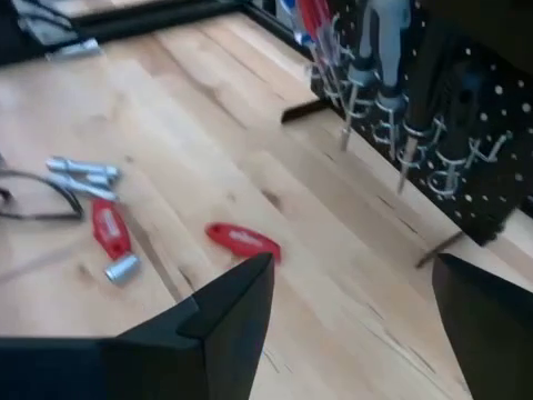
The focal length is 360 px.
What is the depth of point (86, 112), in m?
0.454
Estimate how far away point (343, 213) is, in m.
0.388
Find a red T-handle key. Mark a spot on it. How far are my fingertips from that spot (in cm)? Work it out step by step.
Where the fingertips would meet: at (356, 262), depth ~ 10.9 cm
Red T-handle key: at (111, 233), depth ~ 32.8 cm
Forward = object depth - fingertip depth = 32.8 - 10.9 = 21.9 cm
Right of the fingertips ~ -20.4 cm
Down from the fingertips ~ 1.1 cm
Distance = sqrt(forward**2 + right**2 + down**2) = sqrt(21.9**2 + (-20.4)**2 + 1.1**2) = 29.9 cm
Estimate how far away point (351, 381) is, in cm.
27.9
